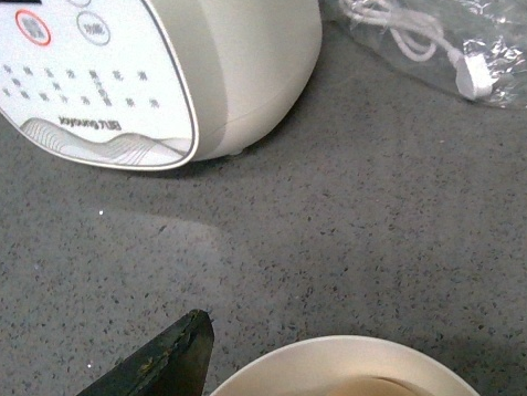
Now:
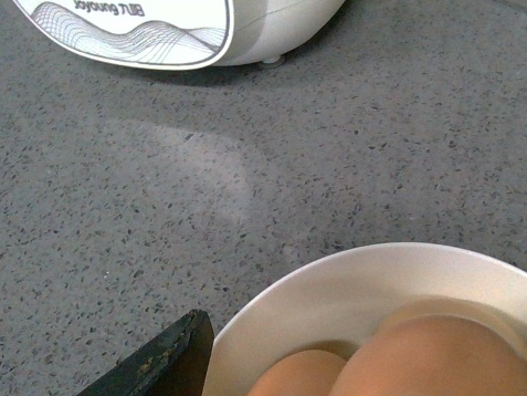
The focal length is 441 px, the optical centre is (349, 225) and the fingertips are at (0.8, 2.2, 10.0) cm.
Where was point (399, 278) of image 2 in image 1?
[337, 363]
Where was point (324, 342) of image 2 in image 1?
out of view
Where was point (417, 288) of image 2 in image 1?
[350, 372]
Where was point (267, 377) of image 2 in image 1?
out of view
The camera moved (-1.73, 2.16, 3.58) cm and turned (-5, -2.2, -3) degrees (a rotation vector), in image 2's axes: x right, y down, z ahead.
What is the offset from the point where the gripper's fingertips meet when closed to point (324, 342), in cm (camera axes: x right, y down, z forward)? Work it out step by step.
In image 1: out of view, so can't triangulate
Estimated depth ~ 13.4 cm
Right of the camera = (x - centre x) * depth / focal length = (324 - 349) * 13.4 / 441 = -0.8 cm
Down from the camera = (y - centre y) * depth / focal length = (342 - 225) * 13.4 / 441 = 3.6 cm
Offset = (right, down, depth) - fingertips = (-0.8, 3.6, 13.4) - (0.8, 2.2, 10.0) = (-1.6, 1.4, 3.4) cm
Would the fingertips close on that exact spot? no
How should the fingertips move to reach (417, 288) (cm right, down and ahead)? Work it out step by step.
In image 1: (350, 372)
Lens distortion: small
Without the rotation = (350, 372) rotated by (5, 2.2, 3) degrees = (360, 331)
Disparity in x = 360 - 417 = -57 px
Pixels from centre = 360 - 349 = 11 px
Depth = (focal length * move right - pixels from centre * move ahead) / disparity = (441 * (-1.73) - 11 * 3.58) / (-57) = (-762.93 - 39.38) / (-57) = -802.31 / (-57) = 14.1 cm
Right of the camera = (x - centre x) * depth / focal length = (417 - 349) * 14.1 / 441 = 2.2 cm
Down from the camera = (y - centre y) * depth / focal length = (288 - 225) * 14.1 / 441 = 2.0 cm
Offset = (right, down, depth) - fingertips = (2.2, 2.0, 14.1) - (0.8, 2.2, 10.0) = (1.4, -0.2, 4.1) cm
Would the fingertips close on that exact spot? no
